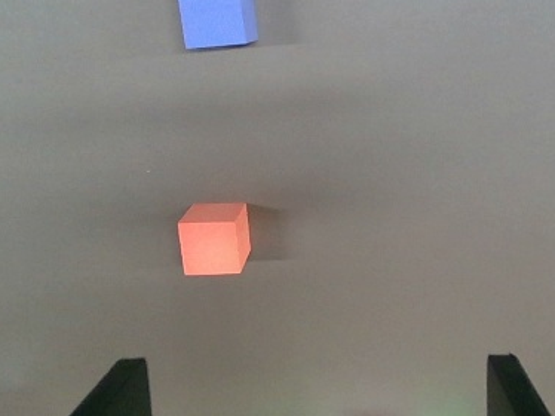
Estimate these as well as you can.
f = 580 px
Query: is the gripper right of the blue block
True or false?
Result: true
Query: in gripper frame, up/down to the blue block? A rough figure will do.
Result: 6 inches up
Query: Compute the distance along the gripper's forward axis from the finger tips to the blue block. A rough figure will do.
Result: 16 inches
